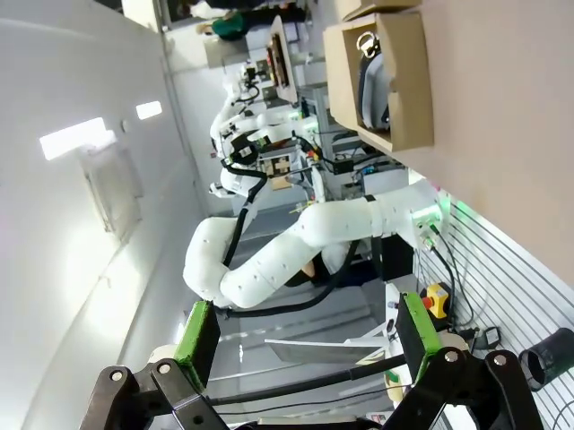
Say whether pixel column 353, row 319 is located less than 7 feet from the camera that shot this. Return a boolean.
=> false
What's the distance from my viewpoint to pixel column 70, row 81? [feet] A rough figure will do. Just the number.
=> 8
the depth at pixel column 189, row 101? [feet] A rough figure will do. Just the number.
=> 18
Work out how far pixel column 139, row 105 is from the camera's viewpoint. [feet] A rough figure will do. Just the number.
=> 12
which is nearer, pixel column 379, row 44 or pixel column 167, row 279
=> pixel column 379, row 44
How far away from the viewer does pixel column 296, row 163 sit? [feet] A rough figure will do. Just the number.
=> 10
